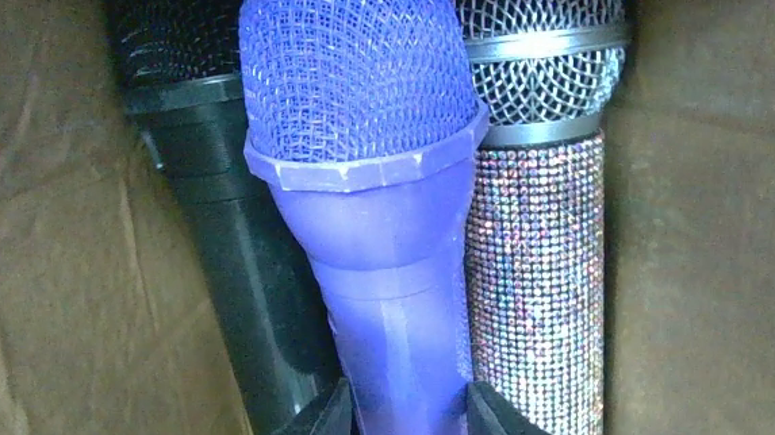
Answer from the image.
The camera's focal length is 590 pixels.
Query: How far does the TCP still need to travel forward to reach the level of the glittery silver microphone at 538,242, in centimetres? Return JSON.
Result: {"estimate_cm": 1.7}
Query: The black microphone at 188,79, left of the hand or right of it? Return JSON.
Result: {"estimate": "left"}
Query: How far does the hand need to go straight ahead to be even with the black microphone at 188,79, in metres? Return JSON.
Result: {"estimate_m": 0.030}
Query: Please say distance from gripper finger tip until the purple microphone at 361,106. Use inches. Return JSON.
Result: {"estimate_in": 3.0}
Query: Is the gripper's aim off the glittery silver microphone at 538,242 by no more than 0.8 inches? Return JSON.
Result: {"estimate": false}
